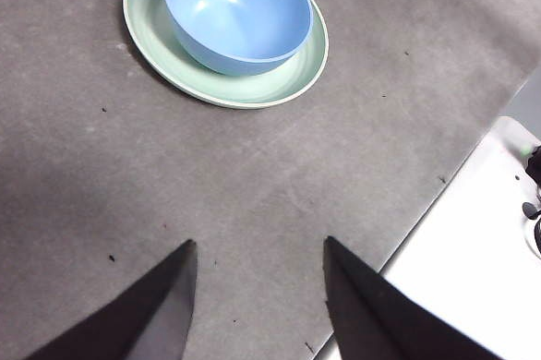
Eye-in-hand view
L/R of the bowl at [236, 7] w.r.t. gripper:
left
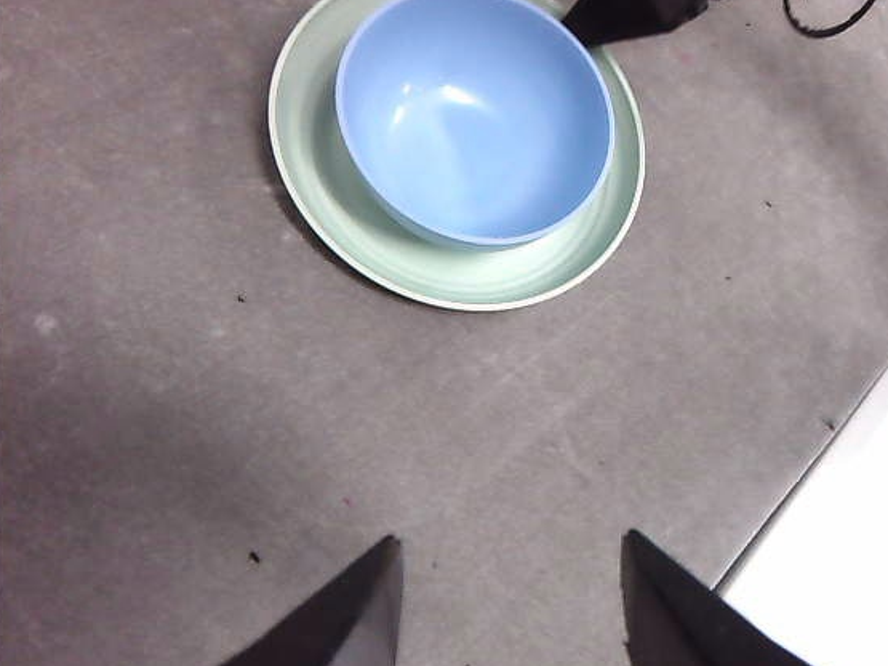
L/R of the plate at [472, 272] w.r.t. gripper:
left
